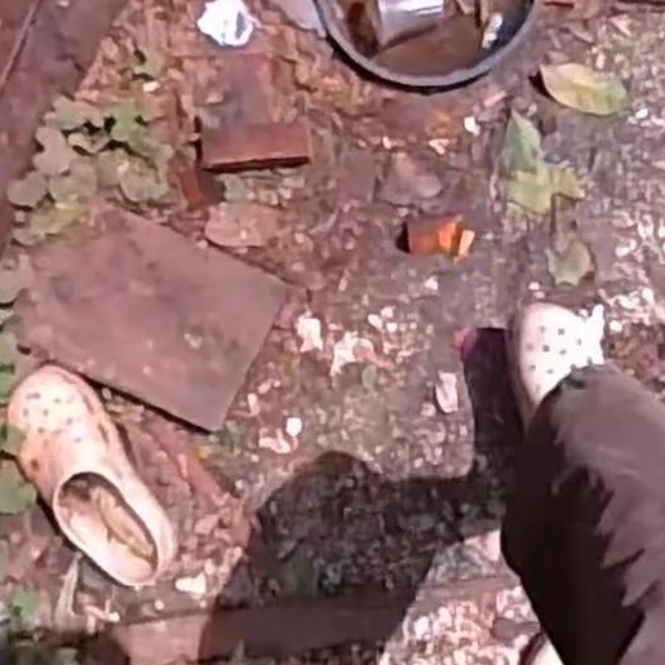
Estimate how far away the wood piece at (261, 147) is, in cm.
131.7
